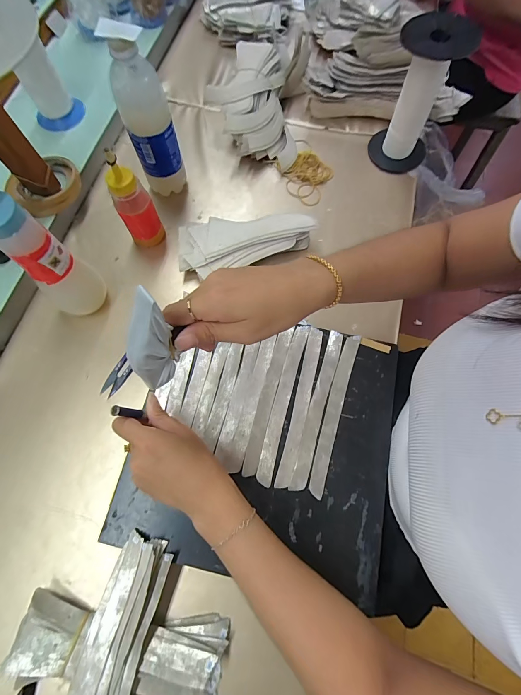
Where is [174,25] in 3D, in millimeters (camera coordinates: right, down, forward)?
(-176, -655, 639)

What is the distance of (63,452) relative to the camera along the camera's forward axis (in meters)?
0.397

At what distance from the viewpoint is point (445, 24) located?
0.398 meters

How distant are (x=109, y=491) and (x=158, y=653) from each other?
16.7cm

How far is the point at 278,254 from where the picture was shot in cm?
47.8

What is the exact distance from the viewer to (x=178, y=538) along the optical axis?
0.345 meters

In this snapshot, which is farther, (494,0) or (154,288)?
(494,0)

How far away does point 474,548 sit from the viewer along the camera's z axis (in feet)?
0.642

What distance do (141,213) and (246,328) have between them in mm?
287

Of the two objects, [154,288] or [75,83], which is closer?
[154,288]

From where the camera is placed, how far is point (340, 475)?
0.366 meters

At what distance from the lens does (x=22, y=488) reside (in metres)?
0.381

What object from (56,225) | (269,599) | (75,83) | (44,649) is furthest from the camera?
(75,83)

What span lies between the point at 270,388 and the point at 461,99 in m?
0.629

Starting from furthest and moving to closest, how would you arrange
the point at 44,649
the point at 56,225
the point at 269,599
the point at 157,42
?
the point at 157,42 → the point at 56,225 → the point at 44,649 → the point at 269,599

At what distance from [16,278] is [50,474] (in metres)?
0.264

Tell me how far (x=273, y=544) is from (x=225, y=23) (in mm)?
886

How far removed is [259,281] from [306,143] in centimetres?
44.0

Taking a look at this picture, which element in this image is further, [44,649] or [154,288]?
[154,288]

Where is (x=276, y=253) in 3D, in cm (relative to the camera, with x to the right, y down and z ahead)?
(2.4, -14.0, 46.9)

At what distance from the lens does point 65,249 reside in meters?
0.371

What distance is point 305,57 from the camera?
0.568 metres

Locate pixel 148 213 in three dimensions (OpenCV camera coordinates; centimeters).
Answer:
(-15.5, -18.5, 43.4)
